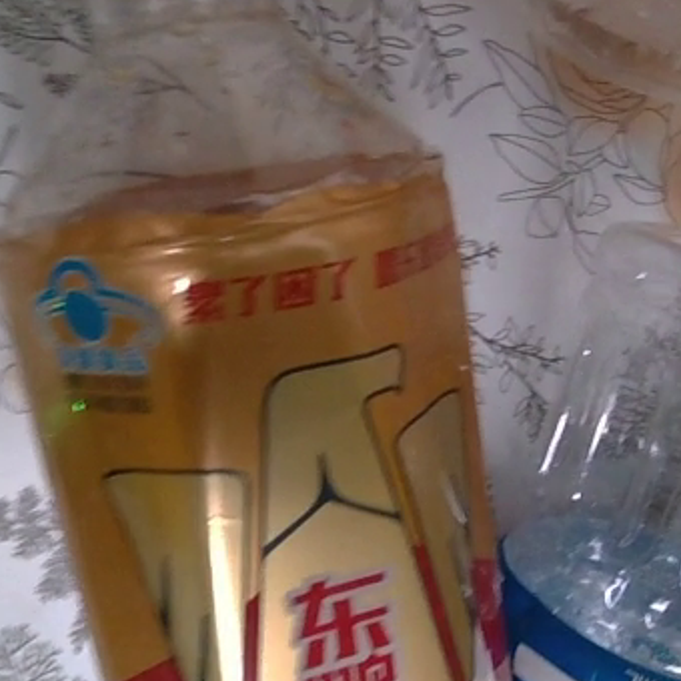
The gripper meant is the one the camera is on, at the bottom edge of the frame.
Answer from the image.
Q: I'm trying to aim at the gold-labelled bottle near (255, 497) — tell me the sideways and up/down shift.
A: Left: 0.007m; up: 0.018m.
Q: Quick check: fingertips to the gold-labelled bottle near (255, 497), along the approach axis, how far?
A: 0.008m.
